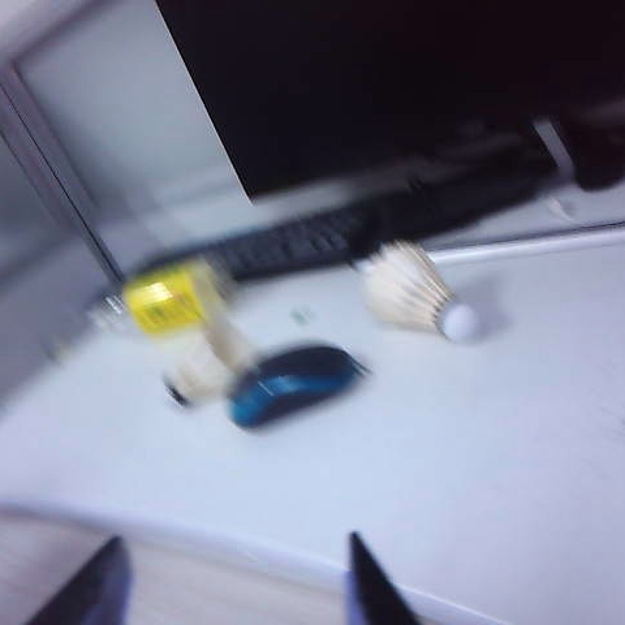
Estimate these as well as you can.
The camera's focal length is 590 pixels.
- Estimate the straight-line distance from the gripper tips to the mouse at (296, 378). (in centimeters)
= 30.5
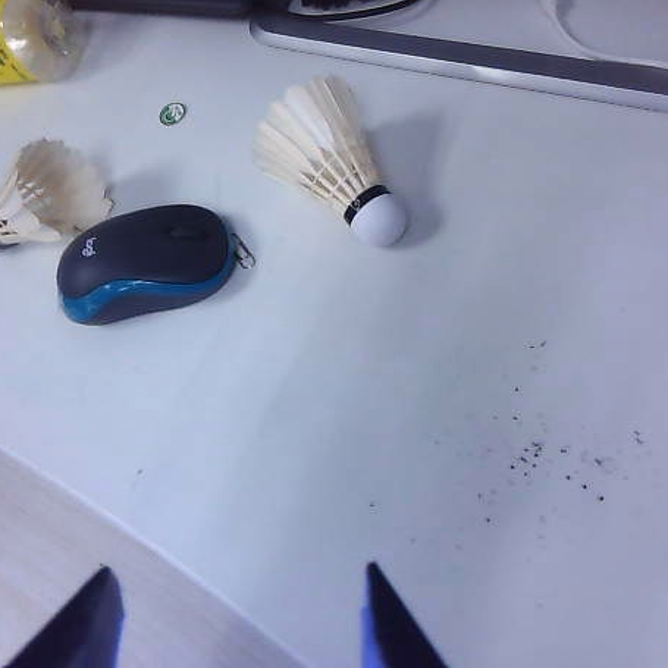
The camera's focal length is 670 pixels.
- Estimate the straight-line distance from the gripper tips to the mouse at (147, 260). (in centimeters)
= 25.8
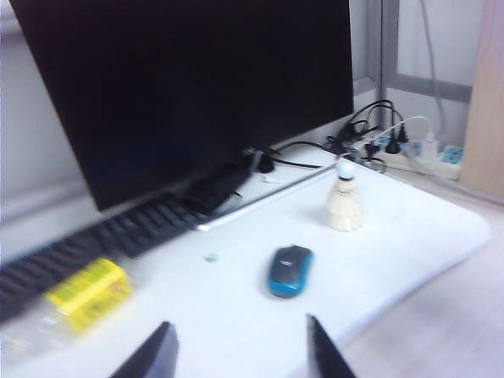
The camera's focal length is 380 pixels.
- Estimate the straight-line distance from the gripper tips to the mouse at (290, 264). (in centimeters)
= 43.3
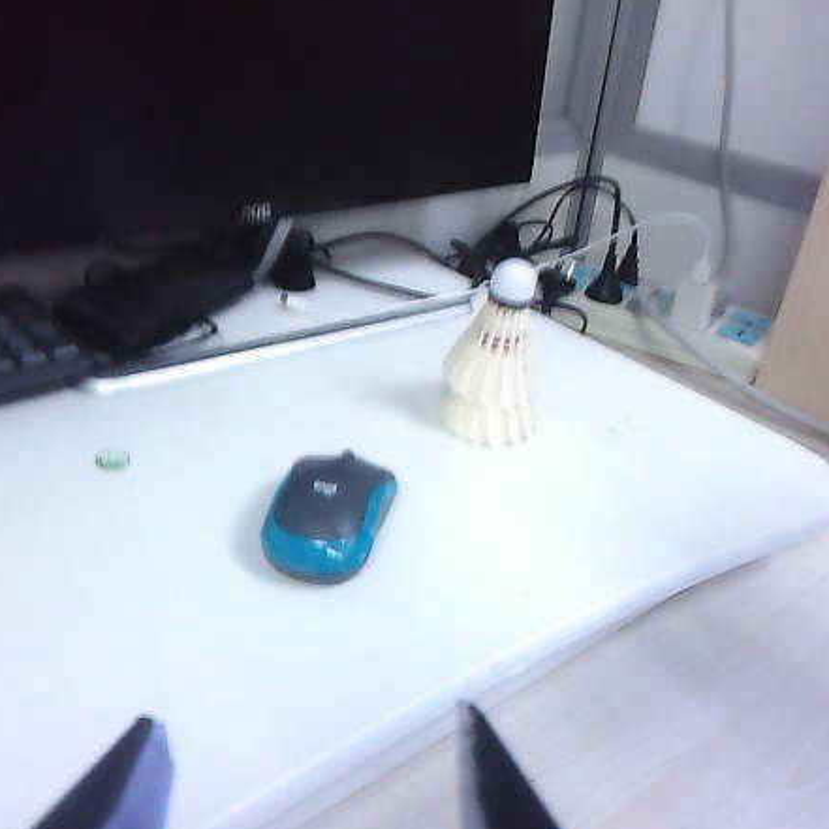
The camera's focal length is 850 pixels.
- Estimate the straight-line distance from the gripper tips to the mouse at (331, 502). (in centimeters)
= 31.2
